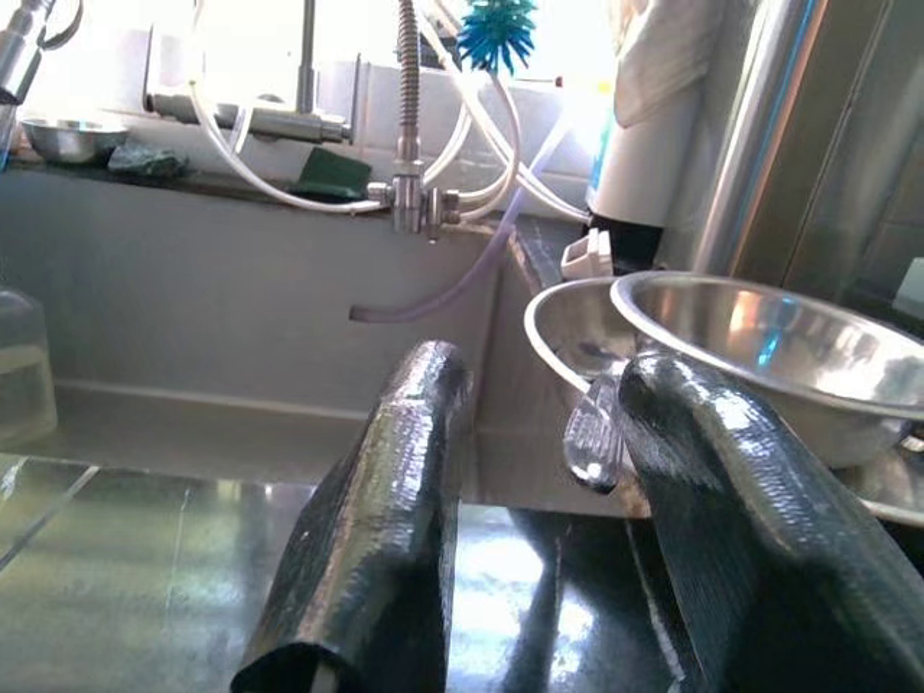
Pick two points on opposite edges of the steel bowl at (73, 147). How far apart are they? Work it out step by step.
Physical size ~ 4.1 cm
Endpoints: (73, 164), (75, 120)
Apparent size = sqrt((75 - 73)**2 + (164 - 120)**2) = 44 px
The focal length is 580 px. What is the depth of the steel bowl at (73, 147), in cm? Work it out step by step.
Distance from the camera = focal length * physical size / apparent size = 580 * 4.1 / 44 = 54.0 cm
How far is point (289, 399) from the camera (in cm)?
62.2
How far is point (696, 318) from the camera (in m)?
0.249
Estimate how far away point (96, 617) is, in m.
0.106
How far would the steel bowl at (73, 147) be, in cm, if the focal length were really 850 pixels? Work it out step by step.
Distance from the camera = focal length * physical size / apparent size = 850 * 4.1 / 44 = 79.2 cm
